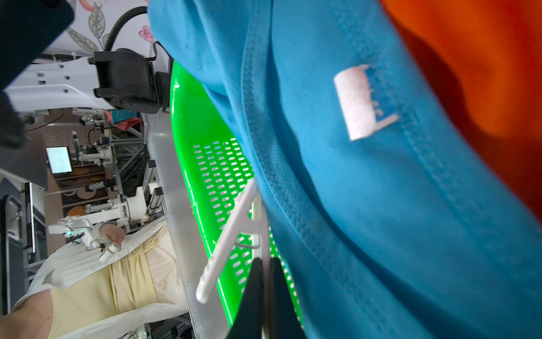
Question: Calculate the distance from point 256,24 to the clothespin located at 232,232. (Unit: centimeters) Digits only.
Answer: 8.3

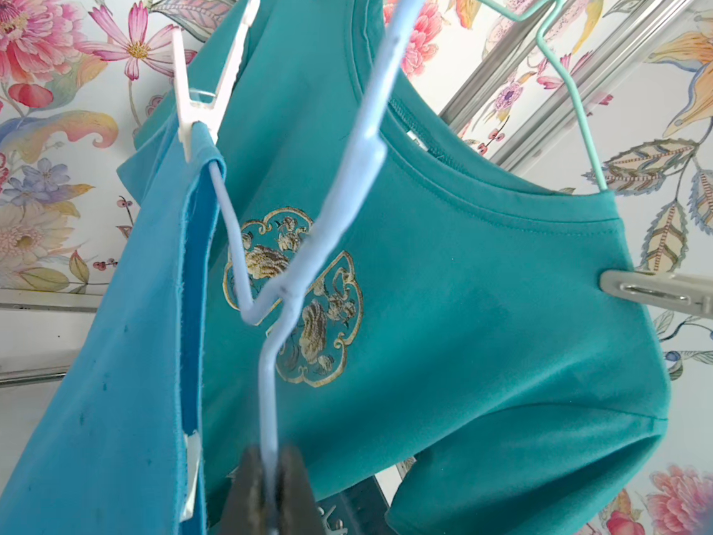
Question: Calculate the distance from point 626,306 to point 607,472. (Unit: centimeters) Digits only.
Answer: 9.2

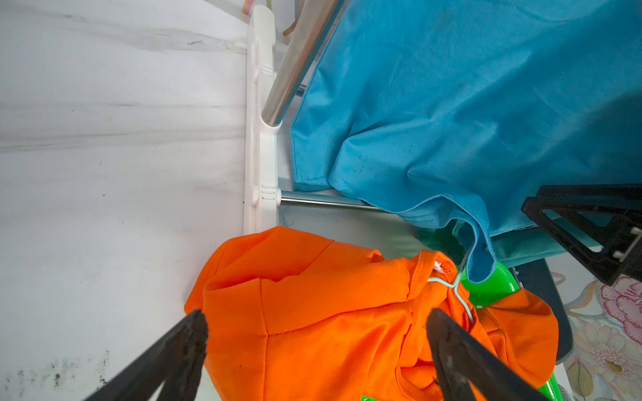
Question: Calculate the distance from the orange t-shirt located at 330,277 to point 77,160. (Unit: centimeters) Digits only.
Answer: 24.1

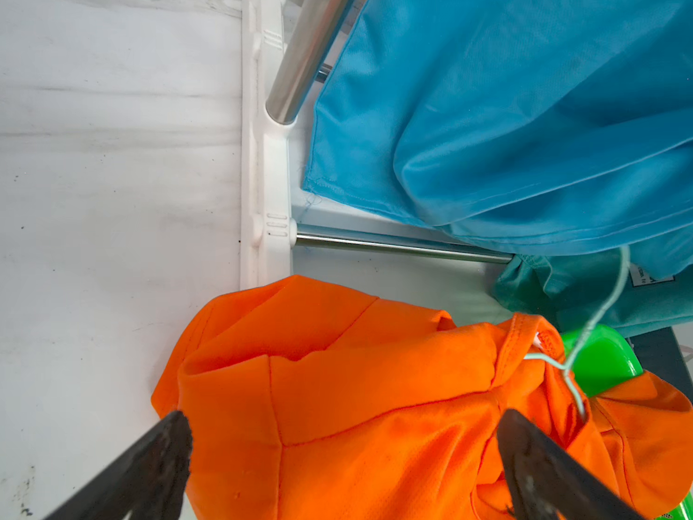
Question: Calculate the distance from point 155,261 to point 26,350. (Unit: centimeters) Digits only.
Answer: 7.4

